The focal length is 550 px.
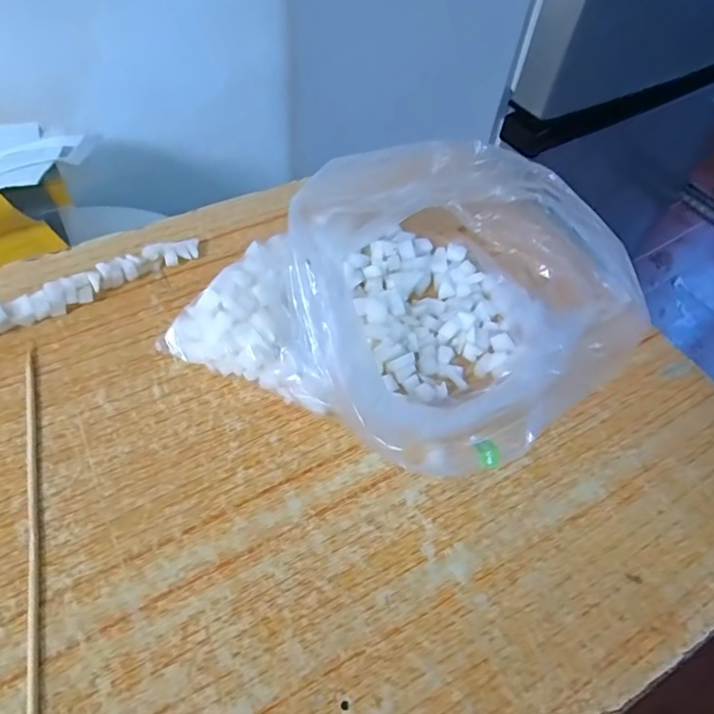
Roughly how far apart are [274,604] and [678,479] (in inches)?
9.44

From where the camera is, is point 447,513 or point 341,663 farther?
point 447,513

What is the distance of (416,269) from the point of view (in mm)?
382

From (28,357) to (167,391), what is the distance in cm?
8.9

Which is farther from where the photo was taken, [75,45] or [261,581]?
[75,45]

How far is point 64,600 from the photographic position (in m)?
0.257

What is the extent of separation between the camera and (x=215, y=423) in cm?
31.6

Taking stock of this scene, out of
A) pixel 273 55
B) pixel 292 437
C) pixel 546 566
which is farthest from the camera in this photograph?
pixel 273 55

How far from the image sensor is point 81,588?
0.261m

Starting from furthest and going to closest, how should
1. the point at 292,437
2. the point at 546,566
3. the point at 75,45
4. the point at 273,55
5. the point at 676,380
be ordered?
the point at 273,55, the point at 75,45, the point at 676,380, the point at 292,437, the point at 546,566

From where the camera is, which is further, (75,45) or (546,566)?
(75,45)

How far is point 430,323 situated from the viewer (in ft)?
1.179

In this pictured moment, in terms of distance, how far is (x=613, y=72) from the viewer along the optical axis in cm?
115.8

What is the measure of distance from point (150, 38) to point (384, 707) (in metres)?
1.048

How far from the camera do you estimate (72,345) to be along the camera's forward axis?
340 millimetres

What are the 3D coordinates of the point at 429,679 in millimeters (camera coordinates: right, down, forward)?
(33, 148, 249)

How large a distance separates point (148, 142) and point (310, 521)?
98.3cm

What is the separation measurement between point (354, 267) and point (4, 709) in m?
0.291

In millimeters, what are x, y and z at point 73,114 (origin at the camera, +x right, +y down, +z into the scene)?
(-496, -425, 956)

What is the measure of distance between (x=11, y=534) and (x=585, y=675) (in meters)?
0.287

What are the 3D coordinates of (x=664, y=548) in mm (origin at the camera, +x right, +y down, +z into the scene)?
(167, 104, 296)

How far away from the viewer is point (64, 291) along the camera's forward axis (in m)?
0.346

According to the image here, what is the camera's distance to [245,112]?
106.7 cm
